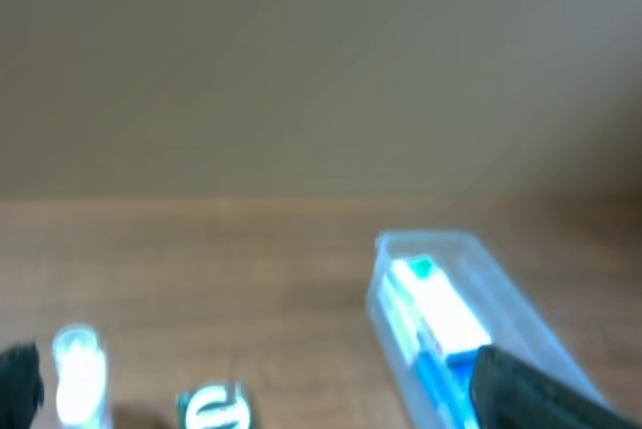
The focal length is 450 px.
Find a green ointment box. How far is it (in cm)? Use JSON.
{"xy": [216, 413], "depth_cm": 39.0}
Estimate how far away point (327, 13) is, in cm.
48.8
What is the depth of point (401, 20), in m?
0.506
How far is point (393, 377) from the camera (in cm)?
46.6
